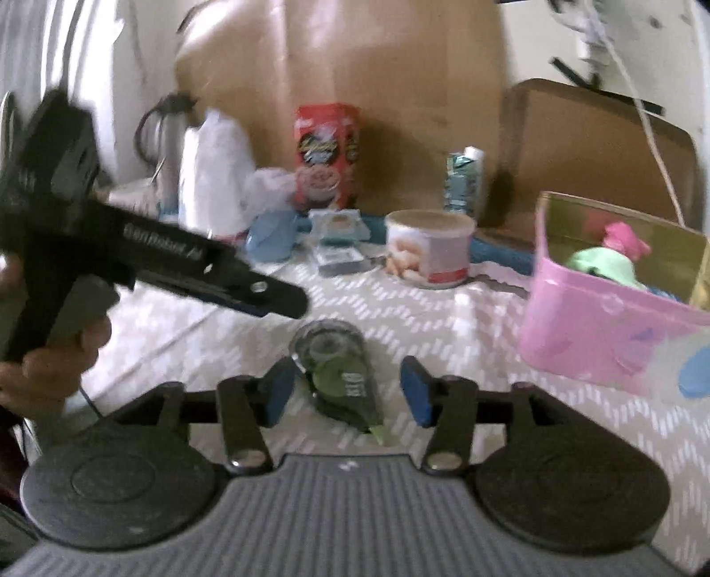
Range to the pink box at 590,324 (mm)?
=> 159 mm.
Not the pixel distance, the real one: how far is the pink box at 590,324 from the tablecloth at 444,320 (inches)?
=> 4.6 in.
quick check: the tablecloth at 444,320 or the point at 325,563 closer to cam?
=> The point at 325,563.
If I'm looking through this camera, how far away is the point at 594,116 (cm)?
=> 34.8 cm.
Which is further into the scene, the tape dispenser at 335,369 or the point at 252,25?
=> The point at 252,25.
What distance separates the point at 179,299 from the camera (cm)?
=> 29.3 cm.
